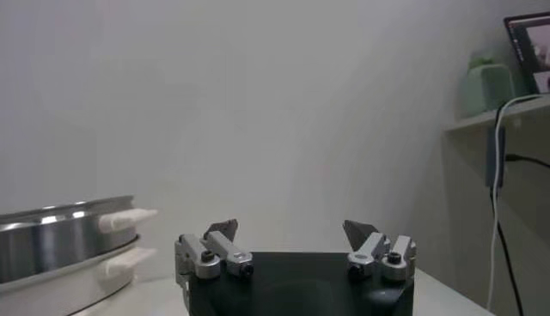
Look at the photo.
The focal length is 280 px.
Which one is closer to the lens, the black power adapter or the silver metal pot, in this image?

The silver metal pot.

